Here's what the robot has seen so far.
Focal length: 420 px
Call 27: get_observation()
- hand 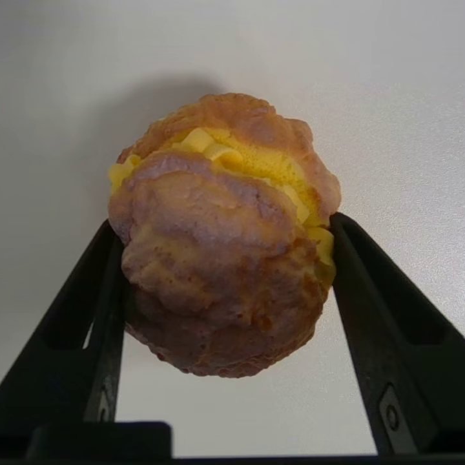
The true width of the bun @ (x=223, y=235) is 5.3 cm.
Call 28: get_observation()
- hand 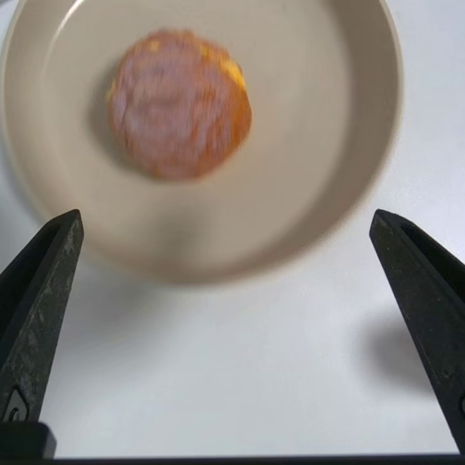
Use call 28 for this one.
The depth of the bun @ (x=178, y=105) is 21.1 cm.
